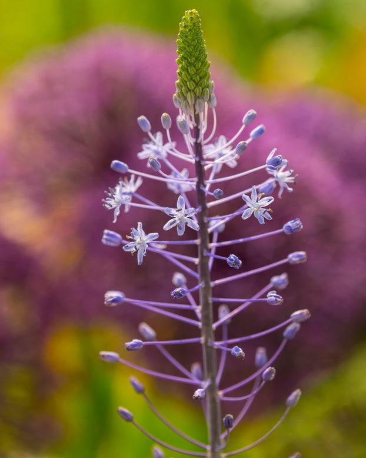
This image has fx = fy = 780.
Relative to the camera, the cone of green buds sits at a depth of 35.1 cm.
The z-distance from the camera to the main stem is 37.8 cm.
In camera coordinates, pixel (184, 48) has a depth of 34.9 cm.
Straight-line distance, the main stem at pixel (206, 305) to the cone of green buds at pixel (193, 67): 11.4 cm.
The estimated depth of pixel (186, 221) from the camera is 34.2 cm.
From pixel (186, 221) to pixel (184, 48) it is 7.8 cm.
